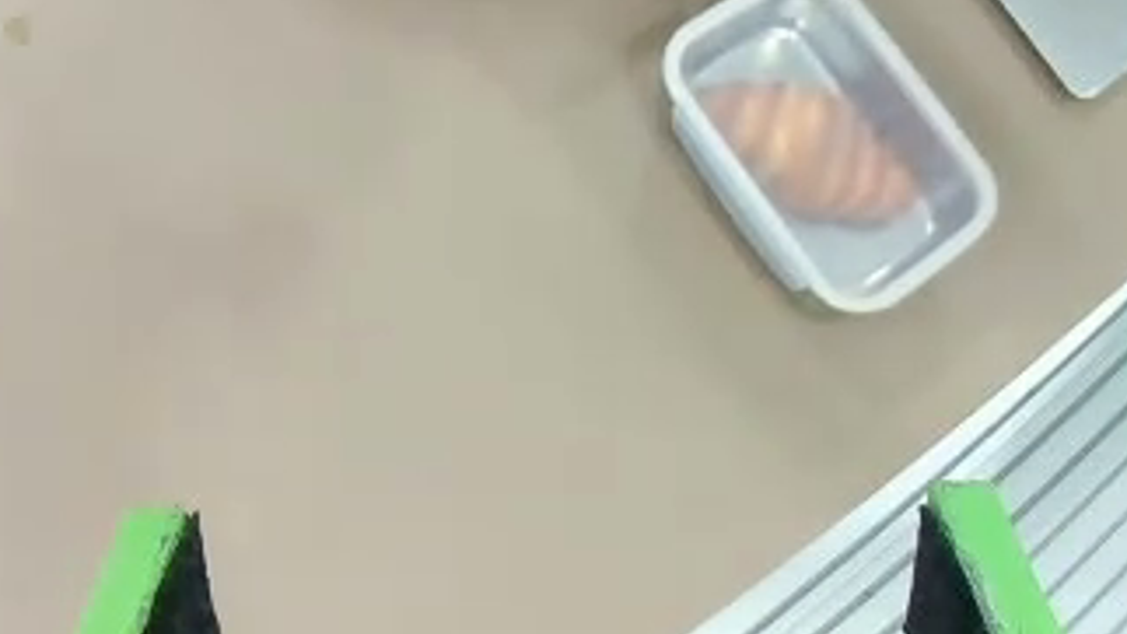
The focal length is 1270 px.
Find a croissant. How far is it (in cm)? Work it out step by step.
Pixel: (817, 155)
Opposite edges: (755, 86), (877, 225)
Apparent size = √((877 − 755)² + (225 − 86)²) = 185 px
Physical size ≈ 11.1 cm
Depth = focal length × physical size / apparent size = 1270 × 11.1 / 185 = 76.2 cm
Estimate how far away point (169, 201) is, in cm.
67.9
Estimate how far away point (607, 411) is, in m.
0.683
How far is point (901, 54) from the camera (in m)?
0.787
